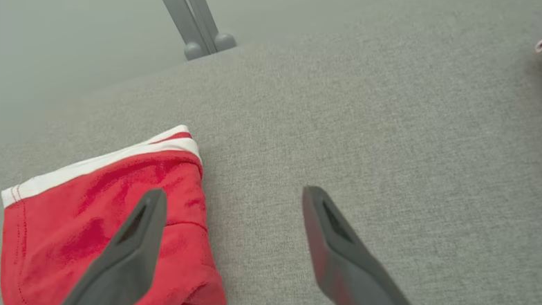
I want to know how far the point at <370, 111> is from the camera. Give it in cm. 27.7cm
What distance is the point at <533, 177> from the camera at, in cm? 21.7cm
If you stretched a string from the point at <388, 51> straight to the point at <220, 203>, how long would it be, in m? 0.200m
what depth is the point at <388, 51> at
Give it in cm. 32.0cm
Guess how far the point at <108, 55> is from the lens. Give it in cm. 70.8cm
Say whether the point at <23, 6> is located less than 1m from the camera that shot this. yep
